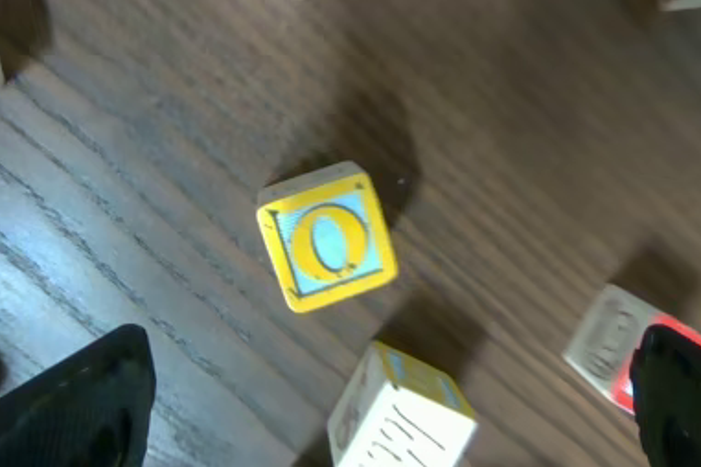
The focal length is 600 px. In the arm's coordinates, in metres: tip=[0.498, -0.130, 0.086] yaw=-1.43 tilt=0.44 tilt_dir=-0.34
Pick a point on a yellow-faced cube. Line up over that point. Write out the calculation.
Yellow-faced cube: at (319, 214)
Spot straight below the gripper: (333, 266)
Gap right in the image ≈ -0.003 m
Gap up in the image ≈ 0.014 m
Image right, in the arm's axes = (cos(yaw), sin(yaw)) = (cos(-1.43), sin(-1.43)) = (0.140, -0.990)
Image up, in the arm's axes = (-sin(yaw), cos(yaw)) = (0.990, 0.140)
Move = gap right · image right + gap up · image up = -0.003 · (0.140, -0.990) + 0.014 · (0.990, 0.140) = (0.013, 0.005) m
Goal = tip + move = (0.498, -0.130) + (0.013, 0.005) = (0.511, -0.125) m
Length of the move = √(0.013² + 0.005²) = 0.014 m
Already lined up (within 0.02 m)? 0.014 < 0.02, so yes
